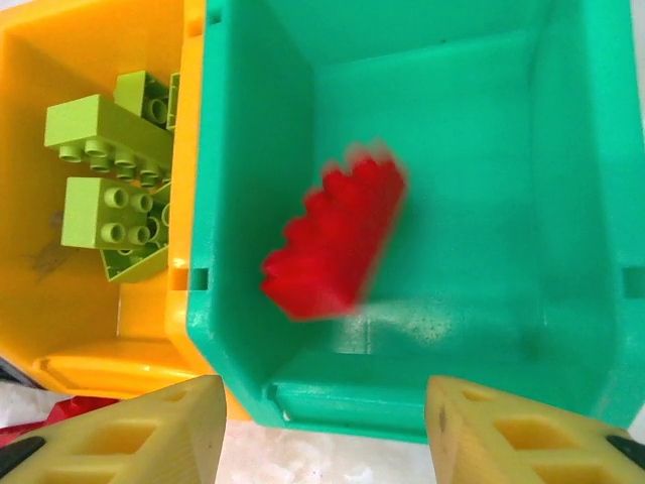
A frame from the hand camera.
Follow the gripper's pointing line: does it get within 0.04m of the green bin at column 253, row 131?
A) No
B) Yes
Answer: A
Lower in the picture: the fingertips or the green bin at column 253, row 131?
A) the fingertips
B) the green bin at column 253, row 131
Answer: A
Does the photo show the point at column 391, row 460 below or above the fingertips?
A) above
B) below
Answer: B
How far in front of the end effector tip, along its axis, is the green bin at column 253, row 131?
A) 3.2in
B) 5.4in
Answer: A
